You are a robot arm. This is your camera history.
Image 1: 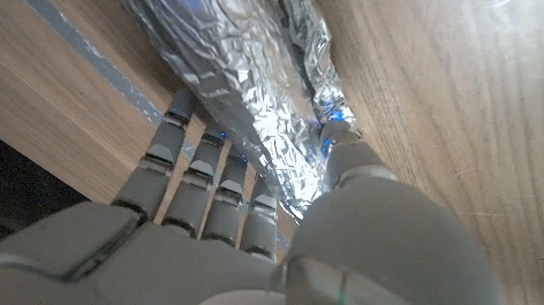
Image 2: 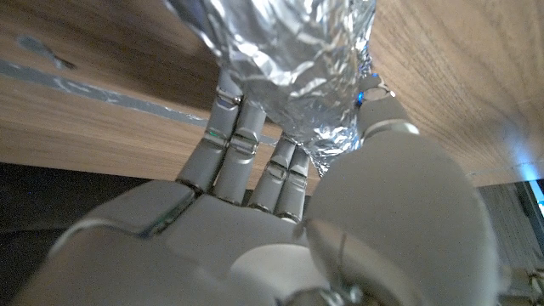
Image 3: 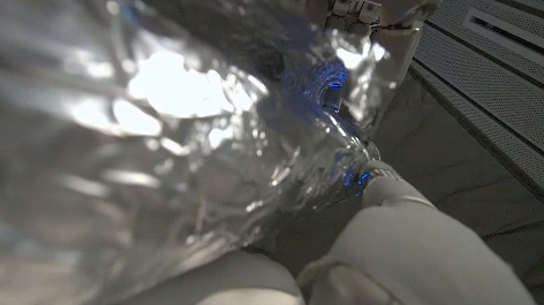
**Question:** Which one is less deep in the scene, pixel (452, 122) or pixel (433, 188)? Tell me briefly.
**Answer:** Of the two, pixel (452, 122) and pixel (433, 188), the one nearest the camera is pixel (433, 188).

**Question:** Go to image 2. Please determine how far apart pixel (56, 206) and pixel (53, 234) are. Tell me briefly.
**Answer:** The straight-line distance between pixel (56, 206) and pixel (53, 234) is 4.0 cm.

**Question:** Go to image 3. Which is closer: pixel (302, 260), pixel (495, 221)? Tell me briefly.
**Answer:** Pixel (302, 260) and pixel (495, 221) differ in depth, and the closer of them is pixel (302, 260).

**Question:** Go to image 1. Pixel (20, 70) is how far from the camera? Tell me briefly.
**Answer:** Along the camera's viewing axis, pixel (20, 70) is 16.5 cm out.

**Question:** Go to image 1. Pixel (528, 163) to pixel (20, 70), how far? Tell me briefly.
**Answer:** Pixel (528, 163) and pixel (20, 70) sit about 29.5 cm from each other.

